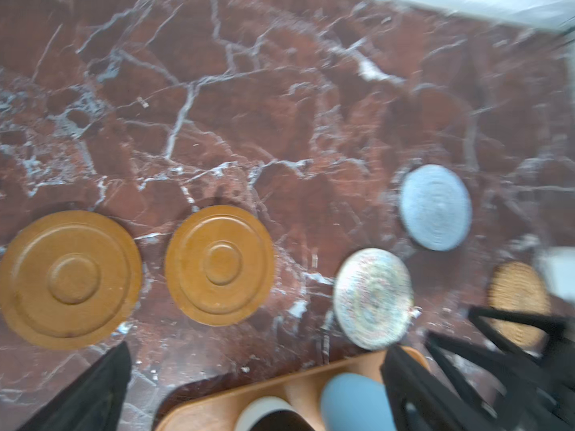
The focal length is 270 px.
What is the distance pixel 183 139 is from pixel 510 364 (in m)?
0.32

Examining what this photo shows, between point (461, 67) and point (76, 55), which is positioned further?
point (461, 67)

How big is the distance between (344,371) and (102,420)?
0.919 feet

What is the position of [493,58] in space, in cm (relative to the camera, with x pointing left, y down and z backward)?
(-31.5, -22.9, -45.4)

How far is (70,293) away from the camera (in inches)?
8.34

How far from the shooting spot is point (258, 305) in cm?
27.1

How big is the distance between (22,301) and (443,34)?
1.917 ft

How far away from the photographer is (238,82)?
0.29 m

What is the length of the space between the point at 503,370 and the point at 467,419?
0.639 ft

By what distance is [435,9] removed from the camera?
0.42m

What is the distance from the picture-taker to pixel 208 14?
11.19 inches

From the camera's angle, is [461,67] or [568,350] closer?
[568,350]

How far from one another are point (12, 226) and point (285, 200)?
0.25 metres

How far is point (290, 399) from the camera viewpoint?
284mm

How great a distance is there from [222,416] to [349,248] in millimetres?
209

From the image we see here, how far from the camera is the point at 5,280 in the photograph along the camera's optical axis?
0.633 ft

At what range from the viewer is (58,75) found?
8.83 inches

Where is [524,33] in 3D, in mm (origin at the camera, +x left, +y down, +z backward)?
(-385, -282, -489)

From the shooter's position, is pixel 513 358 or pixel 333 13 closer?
pixel 513 358

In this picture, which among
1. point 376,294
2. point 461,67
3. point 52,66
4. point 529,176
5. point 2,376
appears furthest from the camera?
point 529,176

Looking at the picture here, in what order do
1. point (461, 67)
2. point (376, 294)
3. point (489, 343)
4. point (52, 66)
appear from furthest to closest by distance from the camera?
point (461, 67) > point (489, 343) > point (376, 294) > point (52, 66)

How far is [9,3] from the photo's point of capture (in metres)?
0.21

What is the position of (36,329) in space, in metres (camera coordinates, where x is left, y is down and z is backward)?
(0.205, 0.087, -0.199)
